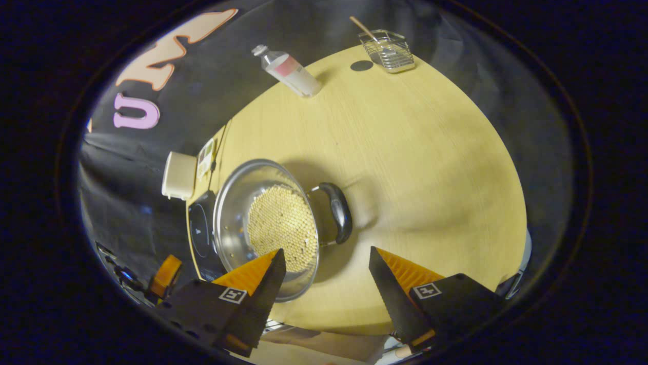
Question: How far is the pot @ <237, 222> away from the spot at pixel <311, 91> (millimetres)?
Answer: 387 millimetres.

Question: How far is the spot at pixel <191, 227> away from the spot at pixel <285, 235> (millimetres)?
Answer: 506 millimetres.

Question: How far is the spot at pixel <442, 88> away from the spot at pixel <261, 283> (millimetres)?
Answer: 397 millimetres.

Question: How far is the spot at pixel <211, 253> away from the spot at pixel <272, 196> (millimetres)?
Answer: 327 millimetres.

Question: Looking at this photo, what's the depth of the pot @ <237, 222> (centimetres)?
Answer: 33.9 centimetres.

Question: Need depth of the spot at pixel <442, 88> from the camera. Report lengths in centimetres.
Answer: 19.9 centimetres.

